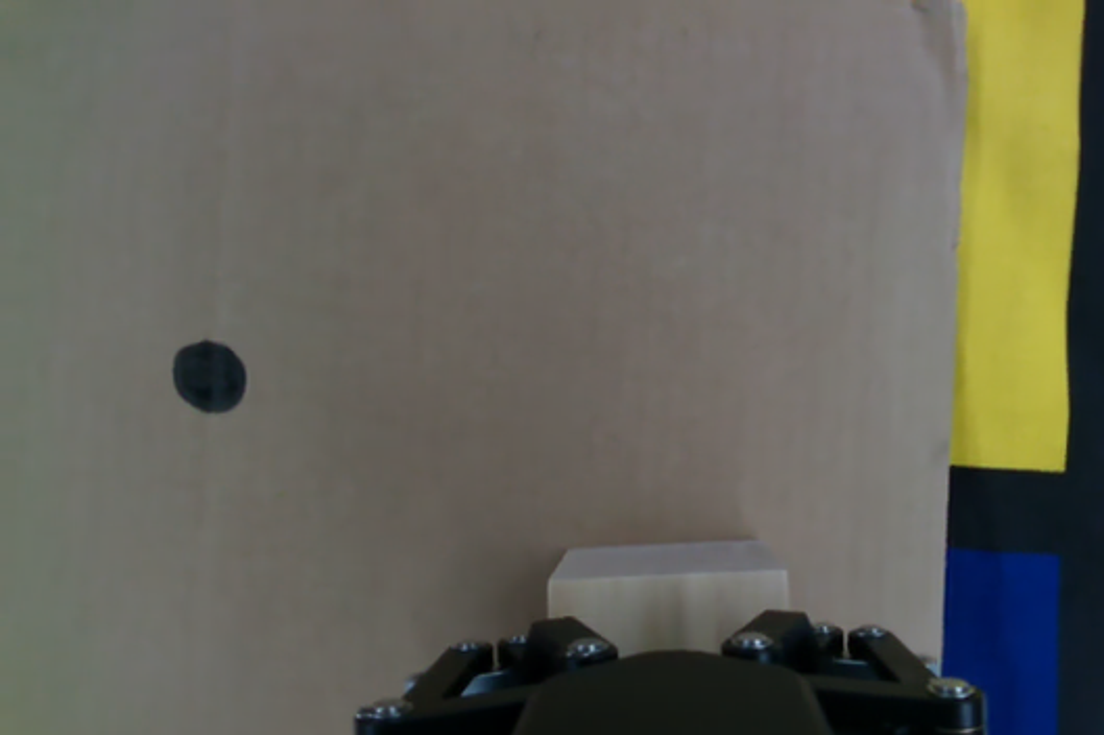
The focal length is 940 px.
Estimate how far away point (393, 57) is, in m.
0.295
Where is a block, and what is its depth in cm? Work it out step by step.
Position in the image: (683, 606)
Edges: (549, 603), (787, 593)
Span in pixels = sqrt((787 - 549)^2 + (603 - 593)^2) = 238 px
Physical span ≈ 5.5 cm
Distance = focal length * physical span / span in pixels = 940 * 5.5 / 238 = 21.7 cm
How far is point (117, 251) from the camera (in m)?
0.287
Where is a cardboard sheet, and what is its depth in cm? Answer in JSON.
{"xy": [549, 228], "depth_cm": 29.5}
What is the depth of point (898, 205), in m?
0.302
